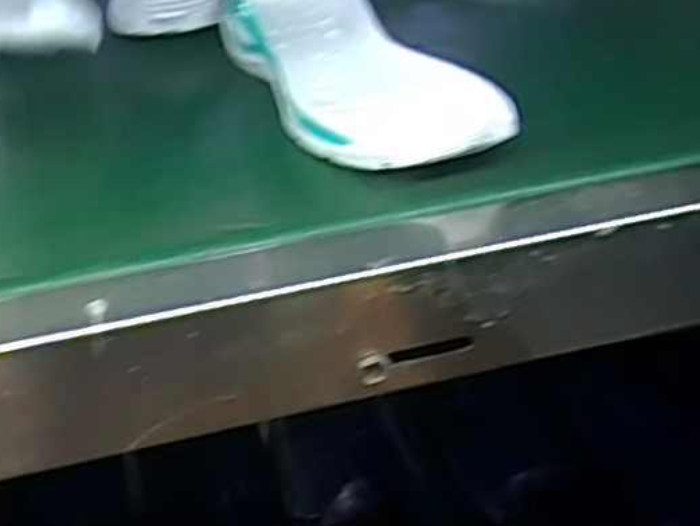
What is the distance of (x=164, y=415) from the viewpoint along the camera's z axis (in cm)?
41.8

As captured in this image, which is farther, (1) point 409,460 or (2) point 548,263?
(1) point 409,460

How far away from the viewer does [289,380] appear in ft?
1.418

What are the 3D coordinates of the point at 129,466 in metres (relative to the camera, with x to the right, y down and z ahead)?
(-0.176, 0.162, 0.688)

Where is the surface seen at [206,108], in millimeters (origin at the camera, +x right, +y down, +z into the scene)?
(-102, -109, 617)

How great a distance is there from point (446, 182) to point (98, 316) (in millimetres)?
201

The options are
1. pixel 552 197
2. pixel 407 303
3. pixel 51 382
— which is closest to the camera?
pixel 51 382

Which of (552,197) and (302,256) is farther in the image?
(552,197)

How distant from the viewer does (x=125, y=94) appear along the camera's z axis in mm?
647

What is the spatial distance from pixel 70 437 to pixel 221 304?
99 mm

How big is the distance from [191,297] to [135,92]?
1.003 feet

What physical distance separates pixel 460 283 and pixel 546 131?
0.706 m

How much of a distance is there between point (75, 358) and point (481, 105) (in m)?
0.255

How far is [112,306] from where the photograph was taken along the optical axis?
39.0 cm

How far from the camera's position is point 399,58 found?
1.858 ft

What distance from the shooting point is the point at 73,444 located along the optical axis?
40.6 cm

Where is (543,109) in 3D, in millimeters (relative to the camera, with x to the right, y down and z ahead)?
(226, -182, 1086)

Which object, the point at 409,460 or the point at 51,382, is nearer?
the point at 51,382

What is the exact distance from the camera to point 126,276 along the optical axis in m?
0.405

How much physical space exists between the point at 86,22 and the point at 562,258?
0.357 m

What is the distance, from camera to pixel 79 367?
0.389m

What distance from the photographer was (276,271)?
1.328 ft

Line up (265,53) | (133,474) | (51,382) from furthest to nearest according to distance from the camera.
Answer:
(133,474) → (265,53) → (51,382)
